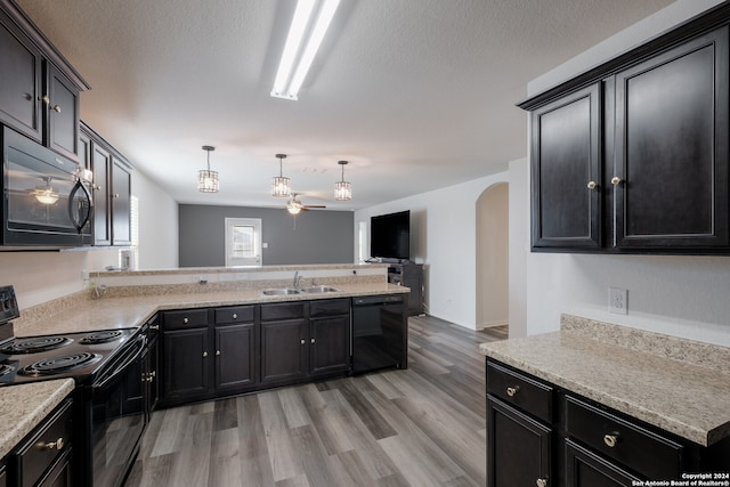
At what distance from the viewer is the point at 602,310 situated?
5.81 feet

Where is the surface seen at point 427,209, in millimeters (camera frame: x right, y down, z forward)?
(1264, -696, 6586)

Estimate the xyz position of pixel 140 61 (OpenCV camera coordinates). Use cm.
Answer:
(-127, -103, 184)

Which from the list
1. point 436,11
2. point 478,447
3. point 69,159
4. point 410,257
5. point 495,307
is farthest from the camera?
point 410,257

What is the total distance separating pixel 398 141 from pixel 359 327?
1.97 metres

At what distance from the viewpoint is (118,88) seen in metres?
2.14

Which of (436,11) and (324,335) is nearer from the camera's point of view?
(436,11)

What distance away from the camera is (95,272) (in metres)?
3.06

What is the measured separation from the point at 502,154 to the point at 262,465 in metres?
3.76

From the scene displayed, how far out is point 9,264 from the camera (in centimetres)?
194

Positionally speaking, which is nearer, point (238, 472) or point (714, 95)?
point (714, 95)

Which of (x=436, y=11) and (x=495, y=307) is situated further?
(x=495, y=307)

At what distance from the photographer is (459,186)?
18.6 ft

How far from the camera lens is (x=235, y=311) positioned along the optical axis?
9.63 ft

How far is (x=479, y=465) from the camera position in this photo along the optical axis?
2.07m

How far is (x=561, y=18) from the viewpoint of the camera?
5.06 ft

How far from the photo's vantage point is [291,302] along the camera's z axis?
10.2 feet

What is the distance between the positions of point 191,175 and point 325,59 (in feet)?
12.6

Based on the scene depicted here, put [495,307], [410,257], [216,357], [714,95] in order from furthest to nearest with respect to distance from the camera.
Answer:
[410,257] > [495,307] > [216,357] > [714,95]

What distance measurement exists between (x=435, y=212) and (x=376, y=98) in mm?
4211

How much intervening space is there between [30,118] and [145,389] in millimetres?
1753

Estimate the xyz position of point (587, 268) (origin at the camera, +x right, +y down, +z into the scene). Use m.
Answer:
(1.27, 0.14, 1.84)

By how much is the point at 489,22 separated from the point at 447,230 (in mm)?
4570
